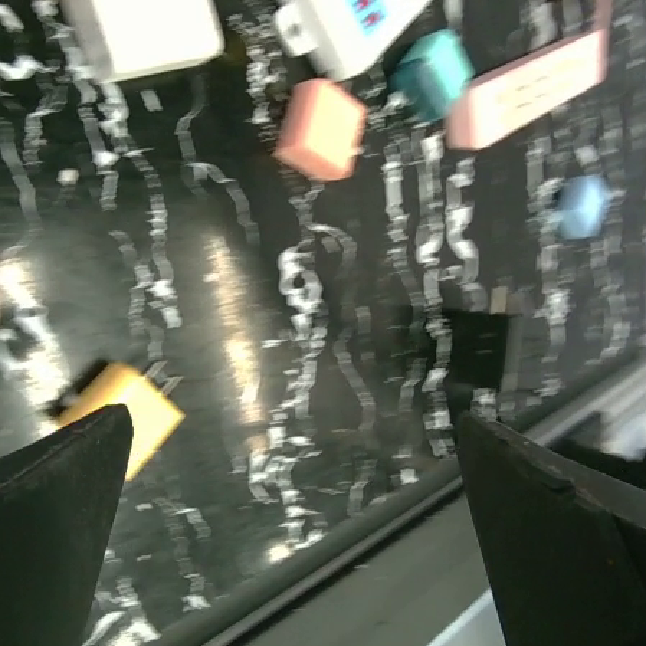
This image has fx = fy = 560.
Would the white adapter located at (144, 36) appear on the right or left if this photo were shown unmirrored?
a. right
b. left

b

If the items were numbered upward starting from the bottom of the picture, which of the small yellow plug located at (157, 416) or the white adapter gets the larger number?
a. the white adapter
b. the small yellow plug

a

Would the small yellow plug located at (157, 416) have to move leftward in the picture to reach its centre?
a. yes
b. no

b

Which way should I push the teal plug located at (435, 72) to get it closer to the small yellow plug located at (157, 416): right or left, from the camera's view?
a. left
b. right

a

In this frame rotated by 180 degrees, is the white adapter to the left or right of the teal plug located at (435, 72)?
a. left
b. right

b

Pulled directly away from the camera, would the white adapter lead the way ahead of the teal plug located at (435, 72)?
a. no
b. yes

a

